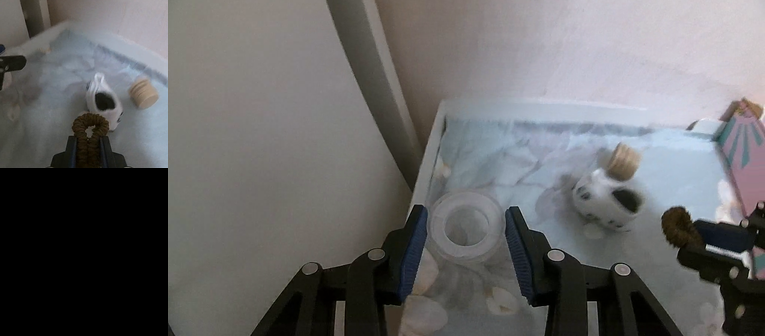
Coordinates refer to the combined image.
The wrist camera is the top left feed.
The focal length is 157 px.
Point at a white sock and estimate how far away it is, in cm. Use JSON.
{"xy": [104, 103], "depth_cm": 15.3}
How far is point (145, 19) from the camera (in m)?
0.169
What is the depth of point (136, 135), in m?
0.159
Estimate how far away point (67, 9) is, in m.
0.232
